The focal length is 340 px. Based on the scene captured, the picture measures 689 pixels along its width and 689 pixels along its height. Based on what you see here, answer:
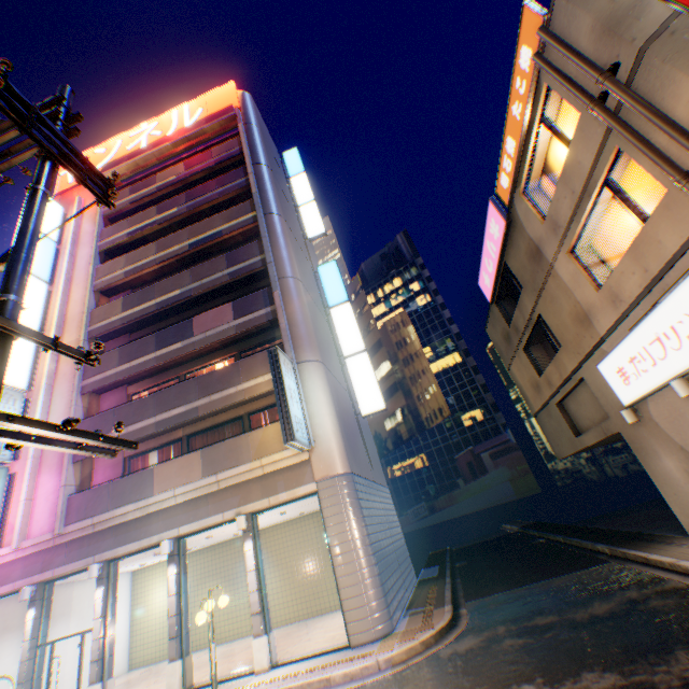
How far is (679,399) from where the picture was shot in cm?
862

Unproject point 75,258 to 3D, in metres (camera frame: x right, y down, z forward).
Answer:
(-16.40, -5.22, 21.03)

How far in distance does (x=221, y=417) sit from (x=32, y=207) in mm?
11980

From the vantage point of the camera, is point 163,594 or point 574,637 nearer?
point 574,637

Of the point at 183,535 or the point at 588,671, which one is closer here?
the point at 588,671

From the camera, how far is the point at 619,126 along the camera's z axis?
707 centimetres

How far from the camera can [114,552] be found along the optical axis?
1246 centimetres

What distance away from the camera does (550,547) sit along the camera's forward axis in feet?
53.9

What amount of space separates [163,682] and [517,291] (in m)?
20.9

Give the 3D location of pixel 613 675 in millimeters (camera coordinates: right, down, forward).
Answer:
(3999, 4929, 5129)

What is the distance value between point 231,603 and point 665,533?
1880cm

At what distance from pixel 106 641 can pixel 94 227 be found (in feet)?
71.5

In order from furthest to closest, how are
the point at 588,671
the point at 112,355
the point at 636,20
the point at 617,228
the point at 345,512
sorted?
the point at 112,355 > the point at 345,512 > the point at 617,228 > the point at 636,20 > the point at 588,671

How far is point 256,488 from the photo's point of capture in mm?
12109

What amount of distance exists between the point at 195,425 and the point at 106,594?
6.30 m

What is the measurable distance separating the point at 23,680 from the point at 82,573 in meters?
4.11

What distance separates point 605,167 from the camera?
8.25 m

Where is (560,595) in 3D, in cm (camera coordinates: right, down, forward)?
(582, 678, 929)

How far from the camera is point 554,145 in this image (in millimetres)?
10523

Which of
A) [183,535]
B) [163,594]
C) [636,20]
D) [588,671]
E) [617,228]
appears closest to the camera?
[588,671]

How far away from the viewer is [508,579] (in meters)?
12.8

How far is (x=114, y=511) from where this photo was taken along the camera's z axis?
1293 centimetres

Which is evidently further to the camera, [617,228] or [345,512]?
[345,512]
